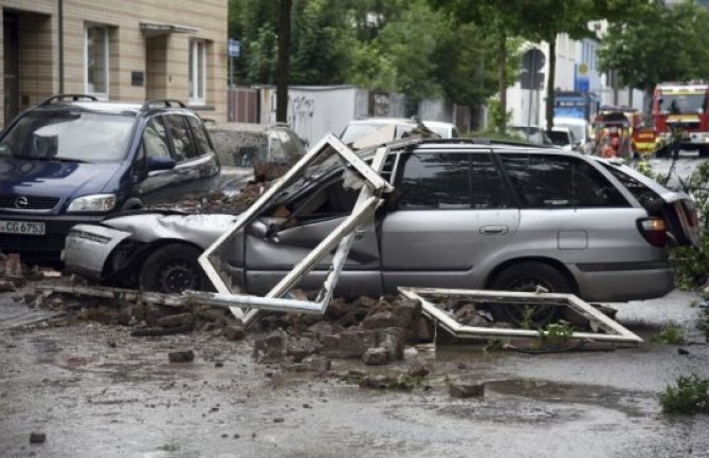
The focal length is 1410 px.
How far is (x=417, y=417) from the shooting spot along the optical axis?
26.2 feet

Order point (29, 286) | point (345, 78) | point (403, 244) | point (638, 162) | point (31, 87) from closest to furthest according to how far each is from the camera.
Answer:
point (403, 244), point (29, 286), point (638, 162), point (31, 87), point (345, 78)

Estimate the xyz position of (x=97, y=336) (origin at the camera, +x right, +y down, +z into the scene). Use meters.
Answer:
(-1.93, 0.81, 10.62)

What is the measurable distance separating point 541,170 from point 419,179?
39.1 inches

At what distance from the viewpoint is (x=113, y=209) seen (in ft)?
45.6

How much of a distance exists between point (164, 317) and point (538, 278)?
9.64 feet

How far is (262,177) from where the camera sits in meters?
14.0

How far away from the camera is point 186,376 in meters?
9.16

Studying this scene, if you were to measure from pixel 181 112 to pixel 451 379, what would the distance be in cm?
794

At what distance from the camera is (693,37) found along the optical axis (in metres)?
74.9

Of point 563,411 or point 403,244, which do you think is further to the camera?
point 403,244

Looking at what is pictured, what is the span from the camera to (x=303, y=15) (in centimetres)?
4525

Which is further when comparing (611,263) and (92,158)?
(92,158)

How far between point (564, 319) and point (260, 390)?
3.21 meters

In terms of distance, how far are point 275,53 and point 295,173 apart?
35098 mm

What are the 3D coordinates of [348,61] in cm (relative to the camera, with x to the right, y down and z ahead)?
(-19, -539, 4562)

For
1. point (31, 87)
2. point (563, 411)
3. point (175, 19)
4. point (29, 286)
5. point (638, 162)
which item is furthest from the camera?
point (175, 19)

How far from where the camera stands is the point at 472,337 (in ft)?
34.0

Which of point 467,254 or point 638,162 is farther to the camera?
point 638,162

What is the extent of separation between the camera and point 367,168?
34.7 ft

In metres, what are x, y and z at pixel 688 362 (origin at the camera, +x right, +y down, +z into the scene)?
(2.42, 0.97, 10.27)

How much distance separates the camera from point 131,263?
38.5ft

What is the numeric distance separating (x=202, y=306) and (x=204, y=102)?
24.6 meters
